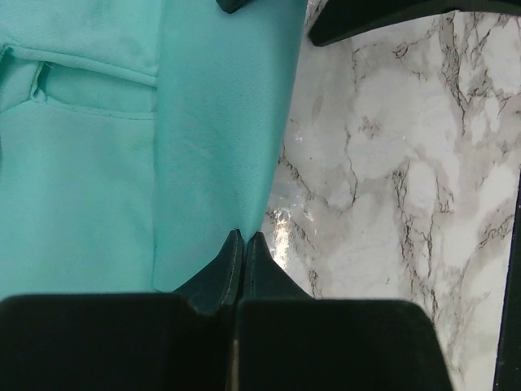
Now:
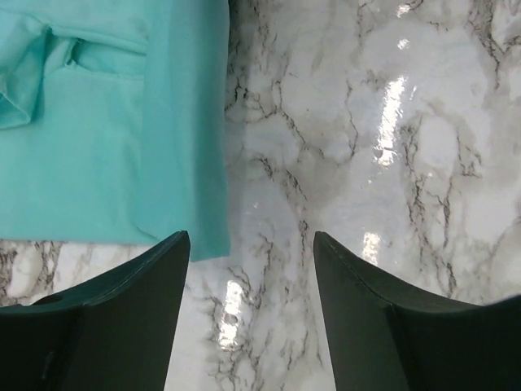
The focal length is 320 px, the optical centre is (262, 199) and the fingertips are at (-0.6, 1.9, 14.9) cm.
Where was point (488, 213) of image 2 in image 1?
[458, 242]
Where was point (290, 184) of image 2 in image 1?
[298, 236]
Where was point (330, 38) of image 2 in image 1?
[328, 83]
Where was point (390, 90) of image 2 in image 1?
[383, 136]
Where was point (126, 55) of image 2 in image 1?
[115, 90]
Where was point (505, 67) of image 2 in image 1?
[469, 115]
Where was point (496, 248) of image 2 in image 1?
[465, 272]
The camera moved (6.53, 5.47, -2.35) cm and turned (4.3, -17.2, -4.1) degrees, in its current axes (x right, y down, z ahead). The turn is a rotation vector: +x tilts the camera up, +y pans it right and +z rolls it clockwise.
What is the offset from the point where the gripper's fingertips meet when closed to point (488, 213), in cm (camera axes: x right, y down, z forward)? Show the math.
Match in image 1: (458, 242)
Lens distortion: small
With the camera's turn undone = (458, 242) rotated by (-4.3, 17.2, 4.1) degrees = (625, 306)
Shift in x = 625 - 488 = 137 px
Pixels from centre = 625 - 262 = 363 px
Depth = (focal length * move right - pixels from centre * move ahead) / shift = (320 * 6.53 - 363 * (-2.35)) / 137 = (2089.6 - (-853.05)) / 137 = 2942.65 / 137 = 21.5 cm
Right of the camera ≈ 15.4 cm
Down from the camera ≈ 0.9 cm
From the fingertips = (right, down, depth) - fingertips = (15.4, 0.9, 21.5) - (-0.6, 1.9, 14.9) = (16.0, -1.0, 6.6) cm
Between the fingers? no
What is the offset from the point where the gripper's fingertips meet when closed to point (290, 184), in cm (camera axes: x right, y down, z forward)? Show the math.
Match in image 1: (298, 236)
Lens distortion: small
With the camera's turn undone = (298, 236) rotated by (-4.3, 17.2, 4.1) degrees = (399, 271)
Shift in x = 399 - 290 = 109 px
Pixels from centre = 399 - 262 = 137 px
Depth = (focal length * move right - pixels from centre * move ahead) / shift = (320 * 6.53 - 137 * (-2.35)) / 109 = (2089.6 - (-321.95)) / 109 = 2411.55 / 109 = 22.1 cm
Right of the camera = (x - centre x) * depth / focal length = (290 - 262) * 22.1 / 320 = 1.9 cm
Down from the camera = (y - centre y) * depth / focal length = (184 - 199) * 22.1 / 320 = -1.0 cm
From the fingertips = (right, down, depth) - fingertips = (1.9, -1.0, 22.1) - (-0.6, 1.9, 14.9) = (2.5, -2.9, 7.2) cm
Between the fingers? no
